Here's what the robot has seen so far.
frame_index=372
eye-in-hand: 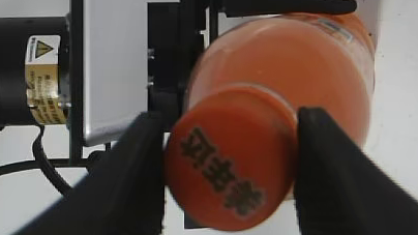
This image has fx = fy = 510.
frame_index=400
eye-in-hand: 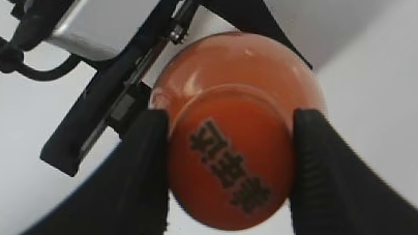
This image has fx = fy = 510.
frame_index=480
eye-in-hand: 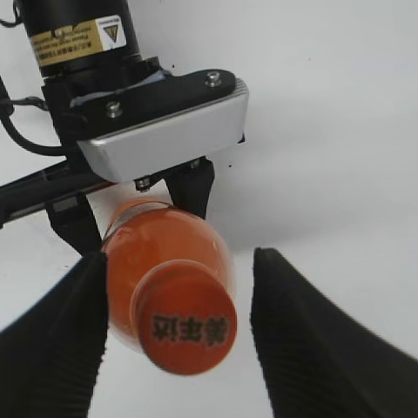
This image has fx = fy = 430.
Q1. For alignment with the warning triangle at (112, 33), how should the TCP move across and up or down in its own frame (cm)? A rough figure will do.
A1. left by 3, up by 6

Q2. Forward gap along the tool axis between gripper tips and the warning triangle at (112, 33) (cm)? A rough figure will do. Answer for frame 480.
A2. 13

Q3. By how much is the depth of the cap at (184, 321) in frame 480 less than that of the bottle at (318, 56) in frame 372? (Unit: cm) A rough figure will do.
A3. 3

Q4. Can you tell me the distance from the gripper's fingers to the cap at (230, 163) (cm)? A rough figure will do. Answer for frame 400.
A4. 1

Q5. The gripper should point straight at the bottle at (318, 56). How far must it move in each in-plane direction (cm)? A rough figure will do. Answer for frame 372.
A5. right by 3, up by 1

